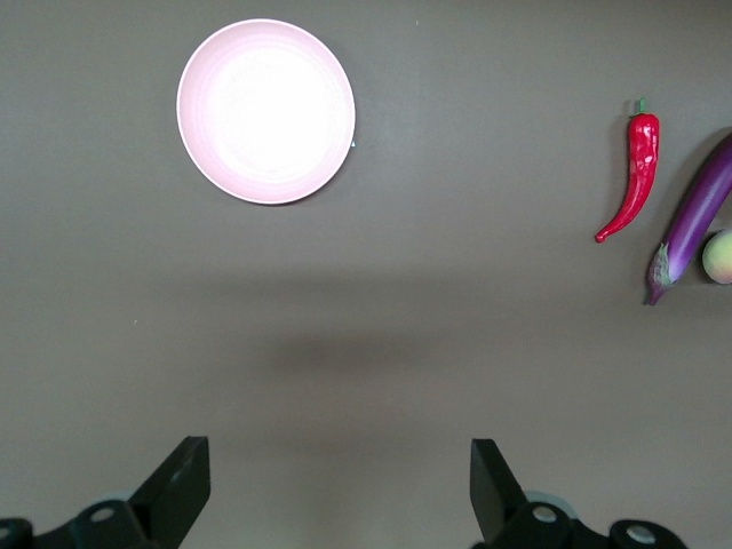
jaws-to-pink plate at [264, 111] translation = left by 11.1 centimeters / up by 22.4 centimeters / forward by 36.4 centimeters
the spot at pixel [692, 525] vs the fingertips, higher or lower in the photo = lower
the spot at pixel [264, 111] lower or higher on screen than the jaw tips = higher
